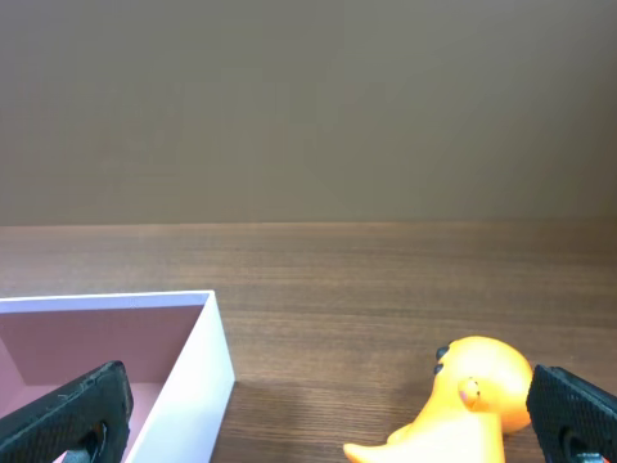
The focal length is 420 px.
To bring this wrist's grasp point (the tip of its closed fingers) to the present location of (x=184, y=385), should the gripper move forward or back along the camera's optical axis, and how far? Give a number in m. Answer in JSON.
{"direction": "forward", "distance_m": 0.162}

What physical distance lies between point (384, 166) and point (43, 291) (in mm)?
475

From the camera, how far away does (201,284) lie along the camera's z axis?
51.7 cm

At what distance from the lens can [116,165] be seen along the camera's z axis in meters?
0.678

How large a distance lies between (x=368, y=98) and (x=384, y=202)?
0.155 meters

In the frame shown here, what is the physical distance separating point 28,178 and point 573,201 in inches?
33.61

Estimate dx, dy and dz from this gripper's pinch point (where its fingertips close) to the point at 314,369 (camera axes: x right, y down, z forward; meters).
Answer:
(-0.001, 0.086, 0.269)

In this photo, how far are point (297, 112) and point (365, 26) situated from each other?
143mm

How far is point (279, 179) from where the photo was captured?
2.094 ft

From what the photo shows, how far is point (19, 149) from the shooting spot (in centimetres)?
69.6

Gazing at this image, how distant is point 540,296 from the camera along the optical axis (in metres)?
0.422

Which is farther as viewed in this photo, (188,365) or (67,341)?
(67,341)

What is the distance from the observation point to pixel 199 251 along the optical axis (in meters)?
0.599

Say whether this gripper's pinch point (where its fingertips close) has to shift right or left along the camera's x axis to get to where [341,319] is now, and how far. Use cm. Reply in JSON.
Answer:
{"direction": "right", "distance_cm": 2.7}

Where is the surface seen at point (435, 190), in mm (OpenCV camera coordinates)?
(187, -60, 601)

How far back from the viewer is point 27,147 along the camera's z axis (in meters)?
0.692

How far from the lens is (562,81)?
0.504 m

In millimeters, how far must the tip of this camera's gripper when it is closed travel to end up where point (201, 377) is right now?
216

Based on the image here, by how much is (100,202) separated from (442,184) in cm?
55.1

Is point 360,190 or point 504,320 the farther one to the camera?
point 360,190

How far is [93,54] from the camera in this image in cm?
60.2

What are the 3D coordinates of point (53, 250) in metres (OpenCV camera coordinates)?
(-0.382, 0.028, 0.655)

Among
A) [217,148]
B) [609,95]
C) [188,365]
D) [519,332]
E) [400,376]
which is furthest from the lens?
[217,148]

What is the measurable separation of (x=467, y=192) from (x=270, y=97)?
1.023 ft

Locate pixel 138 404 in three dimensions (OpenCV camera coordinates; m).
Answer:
(-0.137, 0.140, 0.349)

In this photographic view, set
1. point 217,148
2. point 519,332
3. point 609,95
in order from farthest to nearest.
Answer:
1. point 217,148
2. point 609,95
3. point 519,332

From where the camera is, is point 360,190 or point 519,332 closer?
point 519,332
